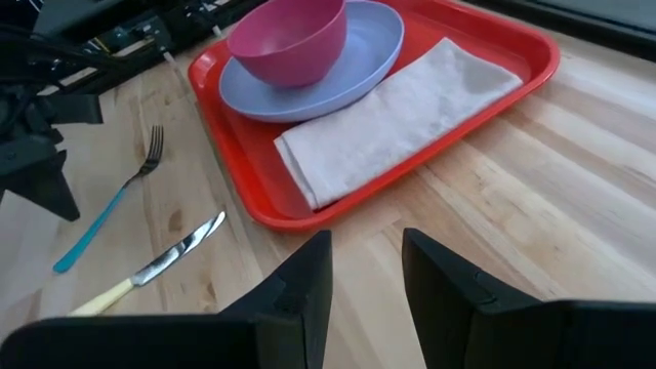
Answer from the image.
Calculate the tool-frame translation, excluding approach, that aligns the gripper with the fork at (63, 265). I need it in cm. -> 31.1 cm to the left, 15.6 cm down
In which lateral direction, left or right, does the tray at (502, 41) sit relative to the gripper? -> Right
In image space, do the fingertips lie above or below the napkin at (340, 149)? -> Below
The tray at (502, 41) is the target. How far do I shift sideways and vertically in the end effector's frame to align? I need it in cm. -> 18.3 cm to the right, 7.7 cm up
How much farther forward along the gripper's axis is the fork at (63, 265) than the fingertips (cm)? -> 21.2 cm
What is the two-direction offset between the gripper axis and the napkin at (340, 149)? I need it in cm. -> 0.4 cm to the left, 2.9 cm down
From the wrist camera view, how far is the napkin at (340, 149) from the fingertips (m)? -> 0.235 m
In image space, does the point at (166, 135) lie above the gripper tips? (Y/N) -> Y
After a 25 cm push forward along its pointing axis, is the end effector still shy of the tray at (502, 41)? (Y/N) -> Y
